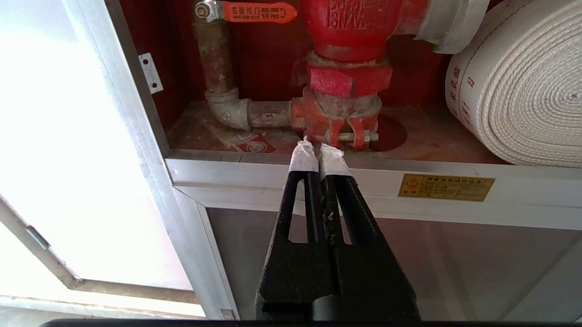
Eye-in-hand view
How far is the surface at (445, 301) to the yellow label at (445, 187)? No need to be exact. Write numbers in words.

Ten inches.

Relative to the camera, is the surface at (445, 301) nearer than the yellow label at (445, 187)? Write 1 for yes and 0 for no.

0

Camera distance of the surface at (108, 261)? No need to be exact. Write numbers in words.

Thirty-eight inches.

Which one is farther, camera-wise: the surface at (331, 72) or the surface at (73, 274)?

The surface at (73, 274).

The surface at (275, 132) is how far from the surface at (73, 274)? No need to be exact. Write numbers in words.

Forty-three inches.

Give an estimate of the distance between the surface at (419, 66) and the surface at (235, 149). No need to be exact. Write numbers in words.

Eleven inches.

